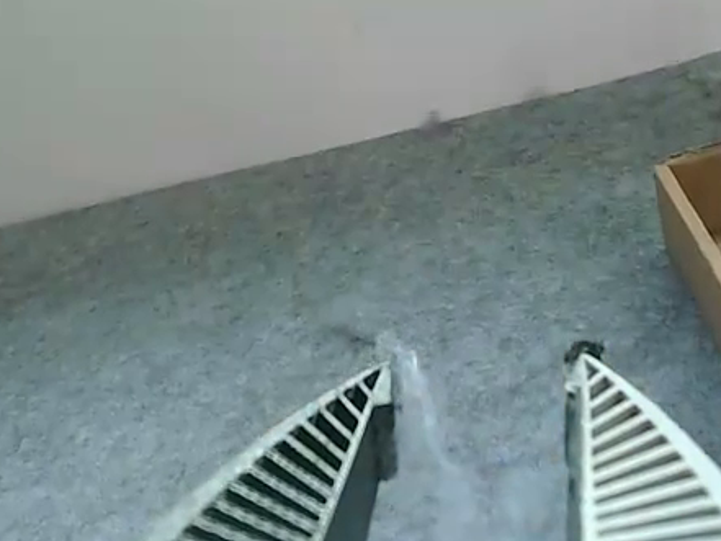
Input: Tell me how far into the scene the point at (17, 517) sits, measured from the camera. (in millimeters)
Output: About 308 mm.
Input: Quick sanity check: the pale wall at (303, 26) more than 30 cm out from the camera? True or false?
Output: True.
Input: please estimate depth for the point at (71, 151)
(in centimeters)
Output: 50.0 cm.
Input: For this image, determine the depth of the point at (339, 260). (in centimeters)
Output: Looks like 37.7 cm.
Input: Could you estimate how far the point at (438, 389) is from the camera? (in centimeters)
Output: Its depth is about 28.7 cm.
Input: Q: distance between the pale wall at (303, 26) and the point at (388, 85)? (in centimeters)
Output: Estimated: 6.1 cm.
